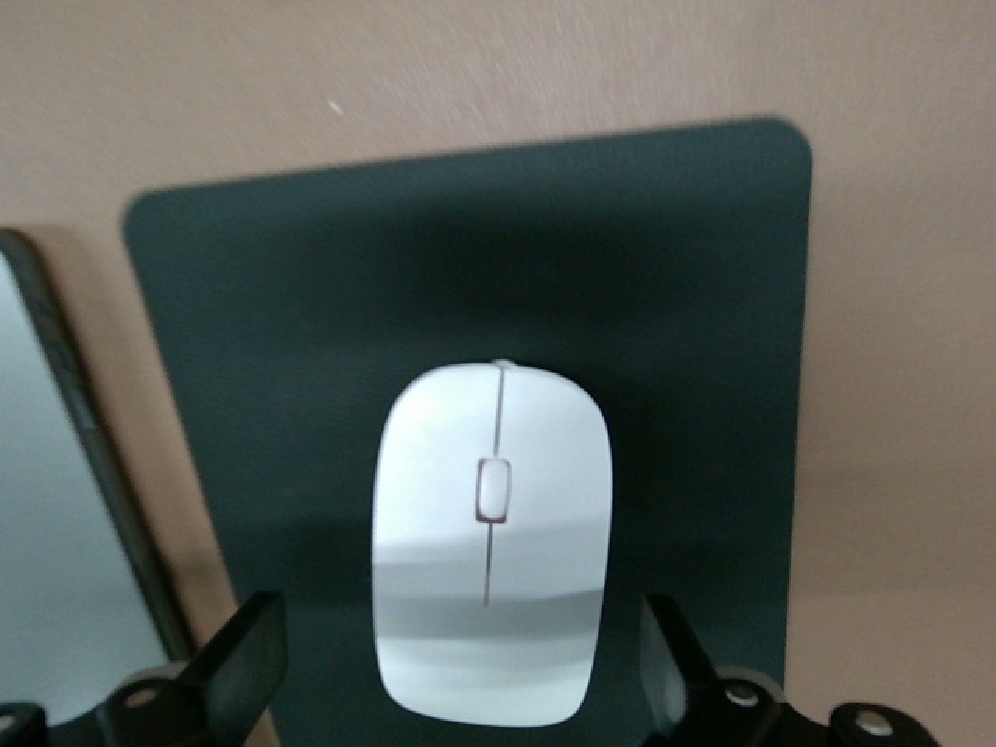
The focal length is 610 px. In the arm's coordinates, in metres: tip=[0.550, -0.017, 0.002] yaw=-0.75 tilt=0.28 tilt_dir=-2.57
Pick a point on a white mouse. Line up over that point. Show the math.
White mouse: pixel (494, 545)
Spot straight below the gripper: (465, 608)
Gap right in the picture ≈ 0.008 m
Gap up in the picture ≈ 0.024 m
Picture right, in the arm's axes = (cos(yaw), sin(yaw)) = (cos(-0.75), sin(-0.75)) = (0.732, -0.682)
Picture up, in the arm's axes = (-sin(yaw), cos(yaw)) = (0.682, 0.732)
Move = gap right × picture right + gap up × picture up = 0.008 × (0.732, -0.682) + 0.024 × (0.682, 0.732) = (0.022, 0.012) m
Target = tip + move = (0.550, -0.017) + (0.022, 0.012) = (0.572, -0.005) m
Distance to move = √(0.022² + 0.012²) = 0.025 m
Lined up already (within 0.02 m)? 0.025 ≥ 0.02, so no
